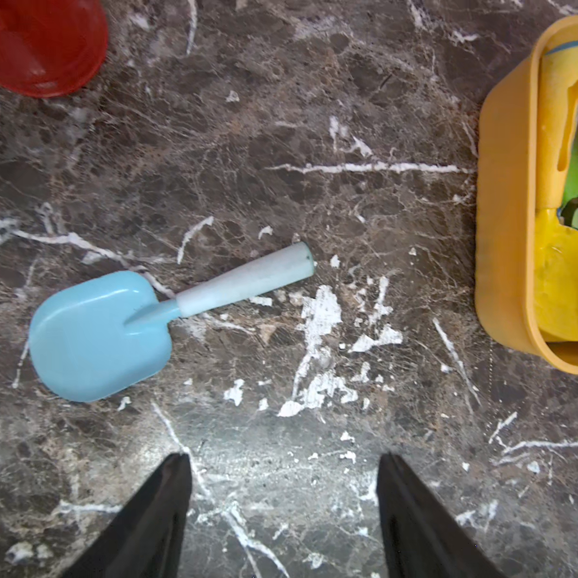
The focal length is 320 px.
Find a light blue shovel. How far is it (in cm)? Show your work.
Location: (99, 338)
Opposite edges: (32, 362), (313, 260)
Size in the image = √((313 − 32)² + (362 − 260)²) = 299 px
Actual size ≈ 20.1 cm
Distance = focal length × actual size / size in the image = 320 × 20.1 / 299 = 21.5 cm
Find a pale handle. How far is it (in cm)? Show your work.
Location: (282, 268)
Opposite edges: (179, 309), (312, 256)
Size in the image = √((312 − 179)² + (309 − 256)²) = 143 px
Actual size ≈ 10.1 cm
Distance = focal length × actual size / size in the image = 320 × 10.1 / 143 = 22.6 cm
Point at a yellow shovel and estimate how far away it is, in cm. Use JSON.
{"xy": [568, 261], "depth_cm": 25.8}
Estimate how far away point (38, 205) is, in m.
0.228
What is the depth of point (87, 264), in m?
0.234
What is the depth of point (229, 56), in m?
0.254
